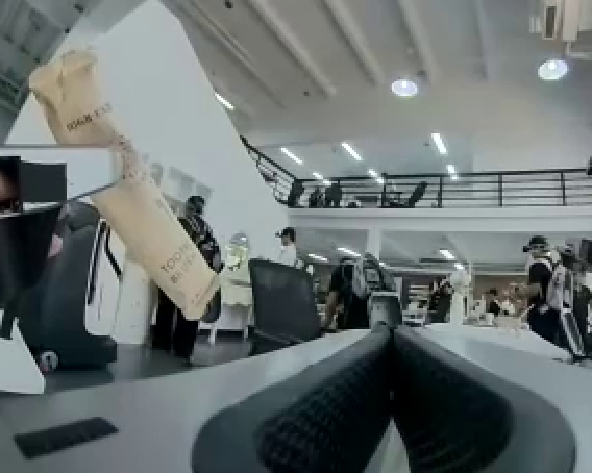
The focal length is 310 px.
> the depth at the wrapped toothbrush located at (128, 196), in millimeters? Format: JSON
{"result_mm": 244}
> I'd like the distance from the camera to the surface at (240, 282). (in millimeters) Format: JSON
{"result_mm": 4531}
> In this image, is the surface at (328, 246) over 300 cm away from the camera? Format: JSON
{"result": true}
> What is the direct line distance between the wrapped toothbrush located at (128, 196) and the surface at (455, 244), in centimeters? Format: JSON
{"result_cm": 645}
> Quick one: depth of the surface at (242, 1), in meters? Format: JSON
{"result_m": 5.17}
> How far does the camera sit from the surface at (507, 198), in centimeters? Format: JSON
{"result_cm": 473}
